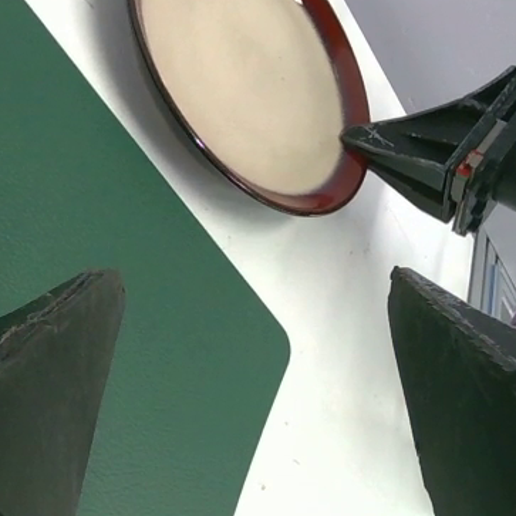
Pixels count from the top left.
Estimate the distance from the fingertips to the plate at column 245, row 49.
About 9.0 inches.
